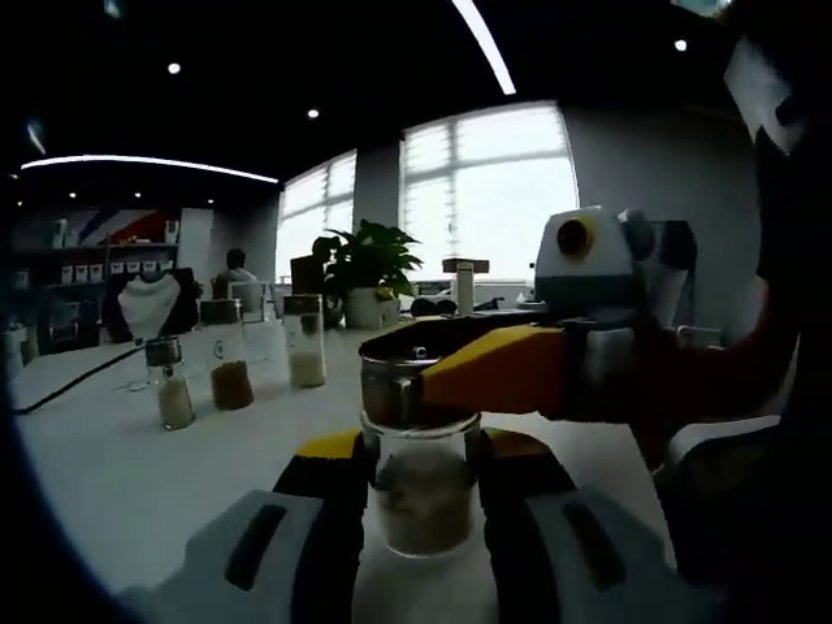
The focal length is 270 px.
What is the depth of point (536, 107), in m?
1.92
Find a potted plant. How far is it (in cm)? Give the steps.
Pixel: (368, 260)
Edge pixels: (326, 288), (417, 258)
Apparent size = sqrt((417 - 326)**2 + (288 - 258)**2) = 96 px
Actual size ~ 32.4 cm
Distance from the camera = focal length * actual size / apparent size = 270 * 32.4 / 96 = 91.1 cm
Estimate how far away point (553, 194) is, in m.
1.99
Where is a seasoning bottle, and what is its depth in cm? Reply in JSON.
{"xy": [302, 308], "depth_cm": 32.2}
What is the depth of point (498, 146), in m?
2.15
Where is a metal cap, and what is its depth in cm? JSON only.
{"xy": [217, 311], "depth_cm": 23.1}
